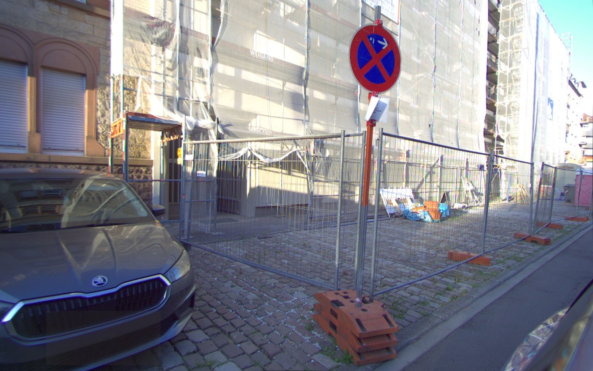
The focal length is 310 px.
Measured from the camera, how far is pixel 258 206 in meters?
10.0

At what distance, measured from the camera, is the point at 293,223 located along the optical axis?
859cm

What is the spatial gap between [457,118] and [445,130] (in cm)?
167

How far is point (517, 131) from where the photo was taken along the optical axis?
1956 centimetres

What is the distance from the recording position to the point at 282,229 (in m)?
7.68

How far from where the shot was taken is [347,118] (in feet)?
41.3

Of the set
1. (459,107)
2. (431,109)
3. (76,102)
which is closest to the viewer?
(76,102)

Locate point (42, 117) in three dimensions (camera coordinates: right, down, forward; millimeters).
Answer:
(-5417, -1340, 6650)

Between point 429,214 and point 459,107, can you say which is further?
point 459,107

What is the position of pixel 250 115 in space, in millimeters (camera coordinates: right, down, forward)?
(-1354, -2058, 9809)

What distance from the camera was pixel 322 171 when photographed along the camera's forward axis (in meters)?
11.6

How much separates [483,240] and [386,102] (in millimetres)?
6424

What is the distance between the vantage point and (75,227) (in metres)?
2.62

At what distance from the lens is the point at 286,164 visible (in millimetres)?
10608

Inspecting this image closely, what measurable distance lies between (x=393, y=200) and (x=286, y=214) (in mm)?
3987

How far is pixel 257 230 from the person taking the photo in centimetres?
751

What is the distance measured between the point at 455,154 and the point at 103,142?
15.6 m

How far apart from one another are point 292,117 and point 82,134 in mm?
6166

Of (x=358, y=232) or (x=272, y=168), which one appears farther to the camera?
(x=272, y=168)

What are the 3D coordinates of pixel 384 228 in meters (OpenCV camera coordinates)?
(2.53, 1.24, 8.47)

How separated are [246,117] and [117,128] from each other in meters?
3.74

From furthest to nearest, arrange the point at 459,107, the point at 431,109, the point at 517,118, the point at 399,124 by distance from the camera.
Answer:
the point at 517,118
the point at 459,107
the point at 399,124
the point at 431,109

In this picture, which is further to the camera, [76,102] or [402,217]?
[402,217]
